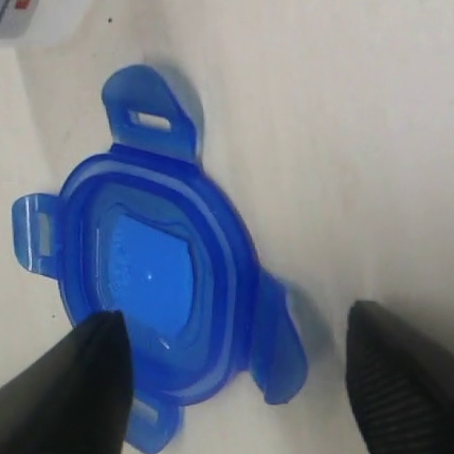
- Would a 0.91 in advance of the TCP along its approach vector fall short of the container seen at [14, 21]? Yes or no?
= Yes
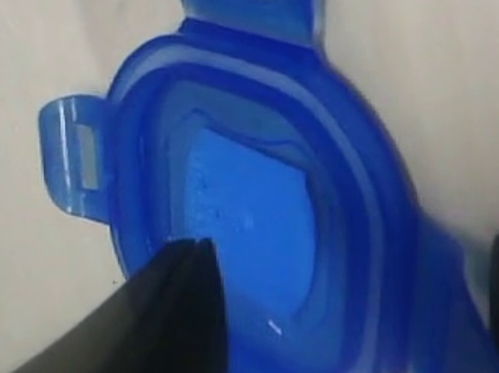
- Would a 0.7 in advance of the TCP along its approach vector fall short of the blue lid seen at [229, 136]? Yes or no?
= Yes
